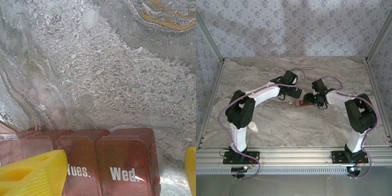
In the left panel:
<question>Estimate the camera's range to the containers at (110, 159). In m, please.</question>
<answer>about 0.087 m</answer>
<question>How far should the hand move laterally to line up with the containers at (110, 159) (m)?</question>
<answer>left 0.008 m</answer>
